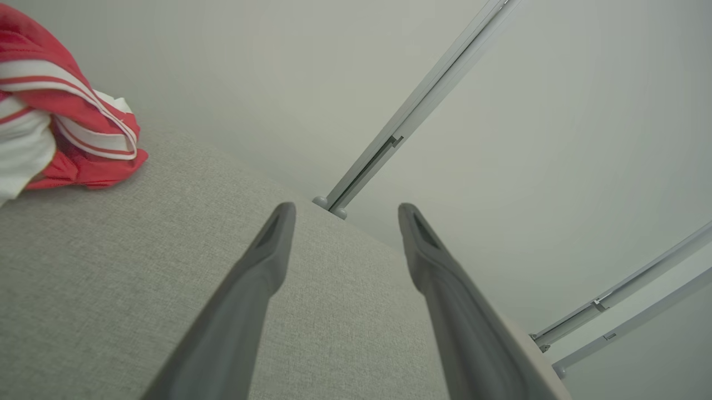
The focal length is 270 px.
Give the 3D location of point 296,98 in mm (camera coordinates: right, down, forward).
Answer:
(-135, -220, 623)

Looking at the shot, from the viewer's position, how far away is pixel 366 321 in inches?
12.14

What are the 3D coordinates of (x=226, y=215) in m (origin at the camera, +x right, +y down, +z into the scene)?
(-0.143, 0.026, 0.300)

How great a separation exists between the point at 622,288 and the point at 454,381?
1.311 metres

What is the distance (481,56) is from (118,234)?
2.291 feet

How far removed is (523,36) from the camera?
0.576 m

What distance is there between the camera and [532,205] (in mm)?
791

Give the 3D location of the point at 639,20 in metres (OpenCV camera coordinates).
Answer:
(0.642, -0.389, 0.557)

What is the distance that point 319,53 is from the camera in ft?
1.899

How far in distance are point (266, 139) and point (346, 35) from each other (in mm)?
303

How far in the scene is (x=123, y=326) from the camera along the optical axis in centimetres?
17.1

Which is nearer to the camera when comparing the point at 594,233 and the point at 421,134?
the point at 421,134

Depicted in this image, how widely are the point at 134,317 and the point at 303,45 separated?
1.843 ft

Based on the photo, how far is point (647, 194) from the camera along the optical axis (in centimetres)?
78.1

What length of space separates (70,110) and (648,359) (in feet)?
5.315

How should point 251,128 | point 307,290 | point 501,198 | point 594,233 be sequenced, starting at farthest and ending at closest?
point 594,233 > point 501,198 > point 251,128 > point 307,290

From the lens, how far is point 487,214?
2.636 feet

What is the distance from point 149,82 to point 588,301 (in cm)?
159.6

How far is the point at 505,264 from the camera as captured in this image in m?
0.908

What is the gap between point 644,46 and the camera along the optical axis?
0.582 meters

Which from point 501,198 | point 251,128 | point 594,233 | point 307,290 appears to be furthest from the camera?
point 594,233

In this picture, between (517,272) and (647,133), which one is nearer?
(647,133)

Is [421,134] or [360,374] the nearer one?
[360,374]
